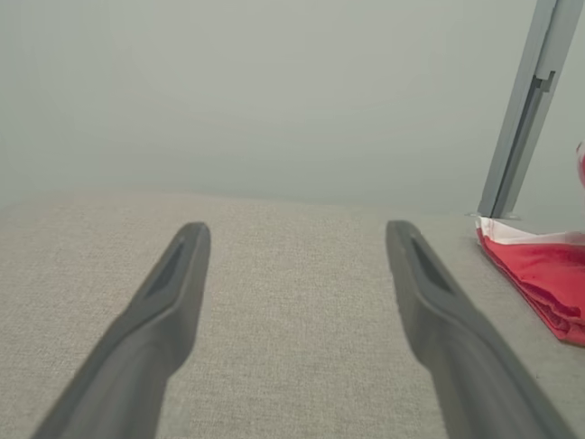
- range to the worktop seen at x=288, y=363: 27.6 cm
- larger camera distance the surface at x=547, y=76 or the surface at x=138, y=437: the surface at x=547, y=76
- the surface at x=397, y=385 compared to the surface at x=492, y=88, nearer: the surface at x=397, y=385
